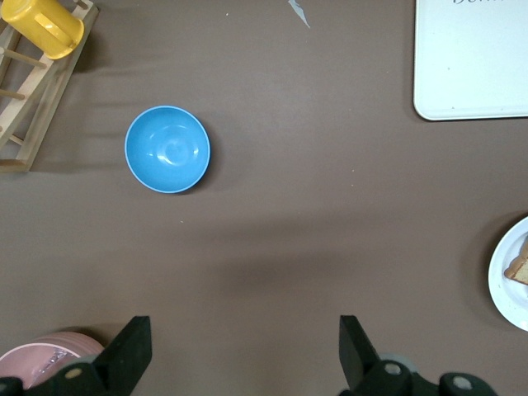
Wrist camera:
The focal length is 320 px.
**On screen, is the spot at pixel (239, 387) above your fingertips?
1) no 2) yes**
1

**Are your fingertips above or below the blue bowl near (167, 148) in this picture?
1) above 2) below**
2

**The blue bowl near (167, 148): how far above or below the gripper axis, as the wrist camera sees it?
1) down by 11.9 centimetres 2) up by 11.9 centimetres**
2

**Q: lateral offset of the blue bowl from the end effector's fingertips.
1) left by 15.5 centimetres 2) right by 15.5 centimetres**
1

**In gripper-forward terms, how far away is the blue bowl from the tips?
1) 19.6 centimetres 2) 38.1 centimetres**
2

